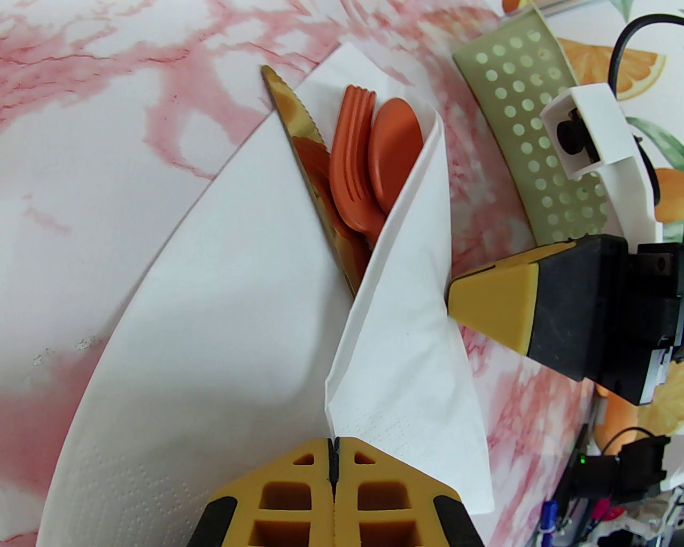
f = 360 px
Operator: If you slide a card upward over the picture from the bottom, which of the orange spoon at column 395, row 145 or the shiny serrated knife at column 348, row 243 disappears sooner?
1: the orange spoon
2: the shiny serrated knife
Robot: 2
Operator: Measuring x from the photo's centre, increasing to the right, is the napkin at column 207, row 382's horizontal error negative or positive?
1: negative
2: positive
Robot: 1
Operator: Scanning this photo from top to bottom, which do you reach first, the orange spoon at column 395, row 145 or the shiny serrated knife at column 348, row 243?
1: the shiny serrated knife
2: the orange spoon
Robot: 2
